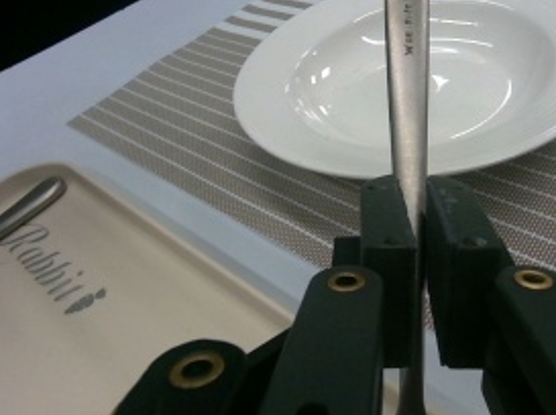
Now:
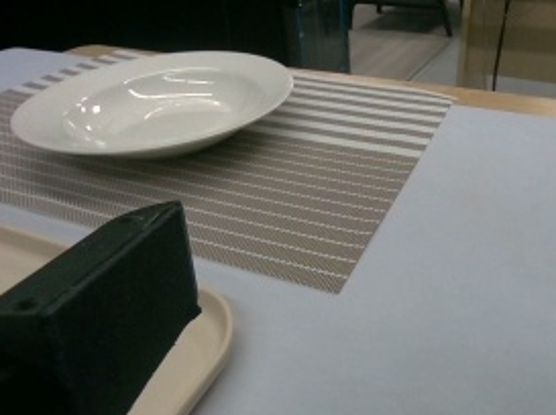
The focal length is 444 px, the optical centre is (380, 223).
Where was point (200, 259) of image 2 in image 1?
hidden
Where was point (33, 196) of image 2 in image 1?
[265, 212]
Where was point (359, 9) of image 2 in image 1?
out of view
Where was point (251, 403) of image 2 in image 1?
out of view
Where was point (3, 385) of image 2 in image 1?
on the gripper
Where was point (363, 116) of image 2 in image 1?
out of view
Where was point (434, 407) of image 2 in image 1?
out of view
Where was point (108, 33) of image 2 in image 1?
out of view
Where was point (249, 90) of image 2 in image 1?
[538, 40]
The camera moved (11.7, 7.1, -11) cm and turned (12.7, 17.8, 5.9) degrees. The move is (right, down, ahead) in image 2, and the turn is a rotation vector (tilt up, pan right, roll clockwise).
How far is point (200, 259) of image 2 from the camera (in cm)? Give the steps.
Same point in image 1: hidden, so can't triangulate
Depth by eye ≈ 25.2 cm
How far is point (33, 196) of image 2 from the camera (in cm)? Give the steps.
Same point in image 1: (265, 212)
Lens distortion: small
Corrected for the turn = (265, 212) rotated by (-12.7, -17.8, -5.9) degrees = (99, 340)
Parallax in y = 340 - 196 = 144 px
Pixels from centre = 340 - 223 = 117 px
Depth = (focal length · move down - pixels from centre · move ahead) / parallax = (444 · 7.1 - 117 · (-11)) / 144 = (3152.4 - (-1287)) / 144 = 4439.4 / 144 = 30.8 cm
